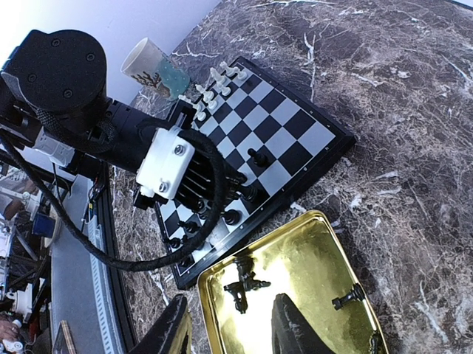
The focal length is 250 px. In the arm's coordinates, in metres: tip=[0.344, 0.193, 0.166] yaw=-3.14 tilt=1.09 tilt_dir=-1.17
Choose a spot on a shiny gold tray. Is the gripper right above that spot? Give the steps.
Shiny gold tray: at (301, 257)
Going straight down, the gripper lands at: (331, 299)
Error right in the image ≈ -0.028 m
Error up in the image ≈ 0.046 m
Image right, in the arm's axes = (cos(yaw), sin(yaw)) = (cos(-3.14), sin(-3.14)) = (-1.000, -0.002)
Image up, in the arm's axes = (-sin(yaw), cos(yaw)) = (0.002, -1.000)
Move = error right × image right + error up × image up = -0.028 × (-1.000, -0.002) + 0.046 × (0.002, -1.000) = (0.028, -0.046) m
New position = tip + move = (0.344, 0.193) + (0.028, -0.046) = (0.372, 0.147) m
Length of the move = √(0.028² + (-0.046)²) = 0.054 m
Lined up (within 0.02 m)? 0.054 ≥ 0.02, so no
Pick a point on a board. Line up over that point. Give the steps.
Board: at (263, 117)
Going straight down, the gripper lands at: (331, 299)
Error right in the image ≈ -0.049 m
Error up in the image ≈ 0.228 m
Image right, in the arm's axes = (cos(yaw), sin(yaw)) = (cos(-3.14), sin(-3.14)) = (-1.000, -0.002)
Image up, in the arm's axes = (-sin(yaw), cos(yaw)) = (0.002, -1.000)
Move = error right × image right + error up × image up = -0.049 × (-1.000, -0.002) + 0.228 × (0.002, -1.000) = (0.049, -0.228) m
New position = tip + move = (0.344, 0.193) + (0.049, -0.228) = (0.393, -0.035) m
Length of the move = √(0.049² + (-0.228)²) = 0.233 m
Lined up already (within 0.02 m)? 0.233 ≥ 0.02, so no
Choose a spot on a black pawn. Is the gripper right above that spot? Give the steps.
Black pawn: at (260, 158)
Going straight down, the gripper lands at: (331, 299)
Error right in the image ≈ -0.056 m
Error up in the image ≈ 0.162 m
Image right, in the arm's axes = (cos(yaw), sin(yaw)) = (cos(-3.14), sin(-3.14)) = (-1.000, -0.002)
Image up, in the arm's axes = (-sin(yaw), cos(yaw)) = (0.002, -1.000)
Move = error right × image right + error up × image up = -0.056 × (-1.000, -0.002) + 0.162 × (0.002, -1.000) = (0.056, -0.162) m
New position = tip + move = (0.344, 0.193) + (0.056, -0.162) = (0.400, 0.031) m
Length of the move = √(0.056² + (-0.162)²) = 0.171 m
Lined up (within 0.02 m)? 0.171 ≥ 0.02, so no
